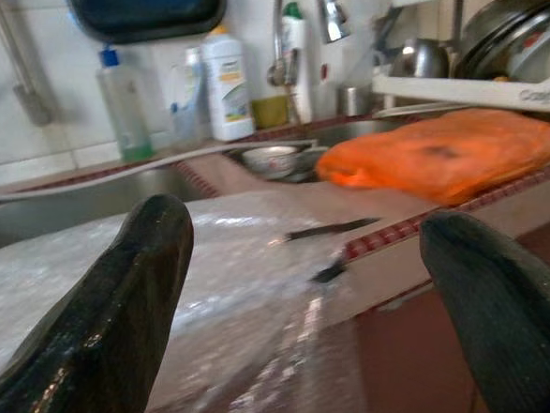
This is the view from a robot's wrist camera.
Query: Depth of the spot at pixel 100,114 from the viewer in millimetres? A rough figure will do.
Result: 720 mm.
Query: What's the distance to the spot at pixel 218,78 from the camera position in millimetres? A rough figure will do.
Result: 708 mm.
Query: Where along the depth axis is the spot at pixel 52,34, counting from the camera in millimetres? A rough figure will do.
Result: 652 mm.
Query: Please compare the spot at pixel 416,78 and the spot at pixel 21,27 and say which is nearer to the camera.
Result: The spot at pixel 21,27.
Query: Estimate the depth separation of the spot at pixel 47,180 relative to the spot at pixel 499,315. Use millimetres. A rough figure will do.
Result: 612 mm.
